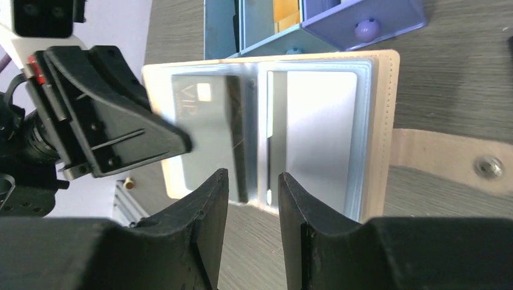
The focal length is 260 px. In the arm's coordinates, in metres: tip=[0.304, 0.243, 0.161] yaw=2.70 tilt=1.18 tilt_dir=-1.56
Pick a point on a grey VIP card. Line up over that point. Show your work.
Grey VIP card: pixel (207, 95)
Where the gripper would land: (270, 175)
Gap right in the image ~ -0.024 m
Gap up in the image ~ 0.049 m
Image right, in the arm's axes = (cos(yaw), sin(yaw)) = (cos(2.70), sin(2.70)) = (-0.904, 0.427)
Image up, in the arm's axes = (-sin(yaw), cos(yaw)) = (-0.427, -0.904)
Move = gap right * image right + gap up * image up = -0.024 * (-0.904, 0.427) + 0.049 * (-0.427, -0.904) = (0.001, -0.055) m
Goal = tip + move = (0.304, 0.243) + (0.001, -0.055) = (0.305, 0.188) m
Distance to move = sqrt(0.001**2 + (-0.055)**2) = 0.055 m
Already lined up (within 0.02 m)? 0.055 >= 0.02, so no
